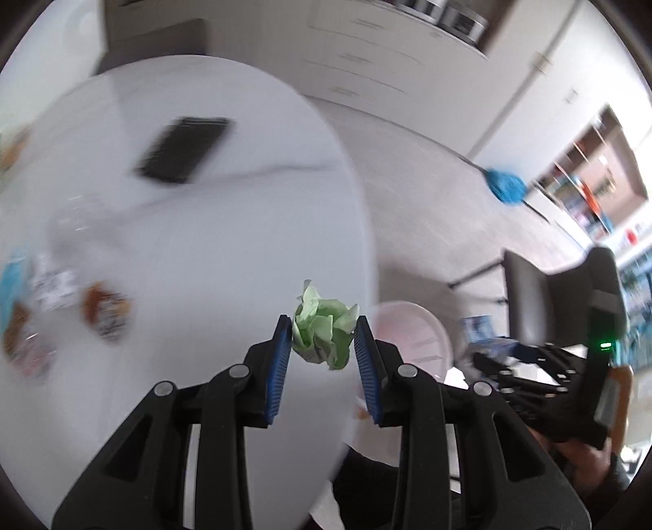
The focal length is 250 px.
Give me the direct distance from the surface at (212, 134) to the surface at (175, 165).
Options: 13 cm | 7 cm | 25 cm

7 cm

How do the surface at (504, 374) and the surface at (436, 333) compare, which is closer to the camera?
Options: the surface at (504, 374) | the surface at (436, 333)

the surface at (504, 374)

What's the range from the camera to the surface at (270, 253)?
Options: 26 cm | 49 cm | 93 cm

26 cm

